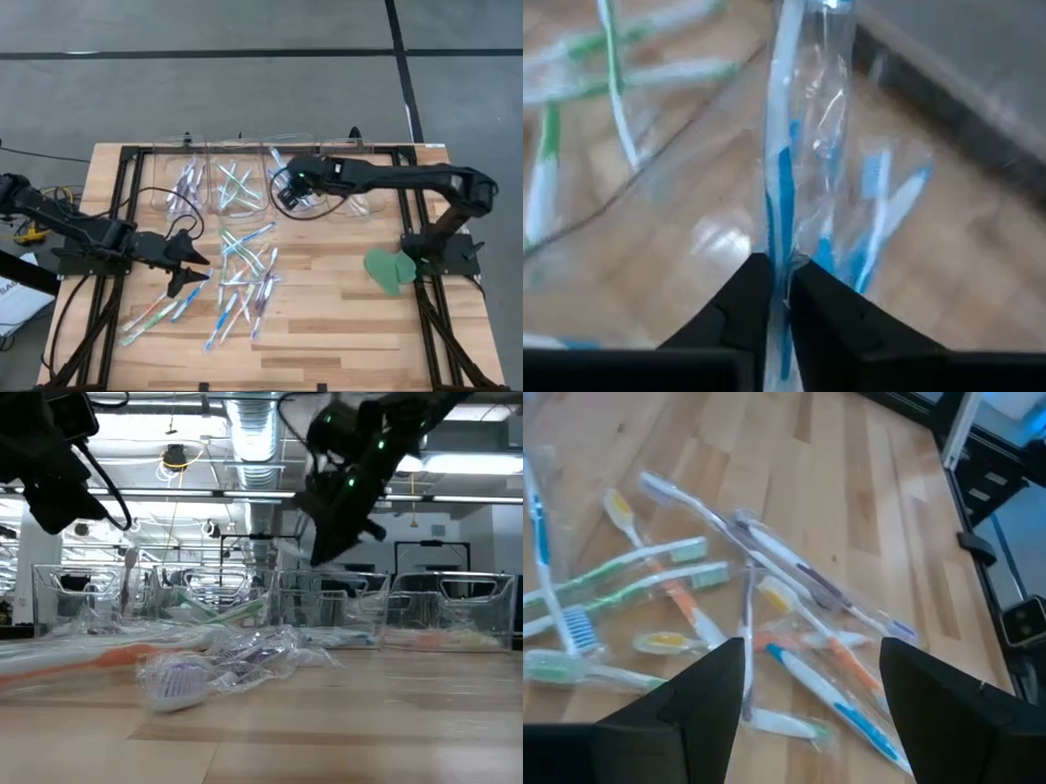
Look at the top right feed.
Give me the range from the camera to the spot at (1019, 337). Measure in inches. Around 9.4 in
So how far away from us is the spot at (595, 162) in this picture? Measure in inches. Around 9.6 in
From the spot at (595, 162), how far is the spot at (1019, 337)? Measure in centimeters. Around 27.7 cm
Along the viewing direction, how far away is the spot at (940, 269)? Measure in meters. Around 0.246 m
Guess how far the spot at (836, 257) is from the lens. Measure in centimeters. Around 23.2 cm
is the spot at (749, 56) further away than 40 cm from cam No
